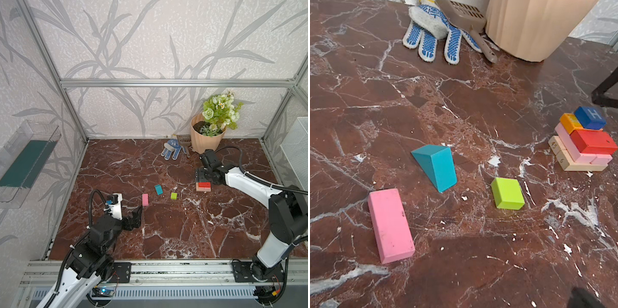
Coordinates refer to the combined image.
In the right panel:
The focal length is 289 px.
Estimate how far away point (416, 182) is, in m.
0.319
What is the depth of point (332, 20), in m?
0.464
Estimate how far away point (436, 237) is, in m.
0.286
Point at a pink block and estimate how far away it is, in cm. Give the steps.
Pixel: (390, 225)
Edges: (381, 190), (399, 260)
Apparent size = sqrt((399 - 381)^2 + (260 - 190)^2) = 72 px
Actual size ≈ 6.3 cm
Distance = focal length * actual size / apparent size = 289 * 6.3 / 72 = 25.3 cm
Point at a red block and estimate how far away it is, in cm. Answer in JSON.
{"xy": [593, 143], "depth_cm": 39.6}
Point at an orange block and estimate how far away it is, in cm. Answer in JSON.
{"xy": [568, 122], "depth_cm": 41.5}
